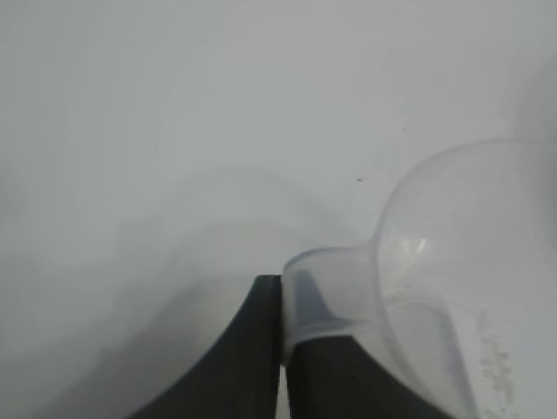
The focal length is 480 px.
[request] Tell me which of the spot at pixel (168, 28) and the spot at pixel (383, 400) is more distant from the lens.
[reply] The spot at pixel (168, 28).
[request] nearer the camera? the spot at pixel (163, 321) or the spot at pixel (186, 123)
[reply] The spot at pixel (163, 321).
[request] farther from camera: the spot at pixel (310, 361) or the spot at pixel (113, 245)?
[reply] The spot at pixel (113, 245).
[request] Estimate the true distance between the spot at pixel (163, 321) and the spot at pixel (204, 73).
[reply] 146 mm.
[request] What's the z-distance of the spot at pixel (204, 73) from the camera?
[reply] 264 mm.
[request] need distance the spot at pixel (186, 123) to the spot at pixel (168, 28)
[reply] 83 mm.
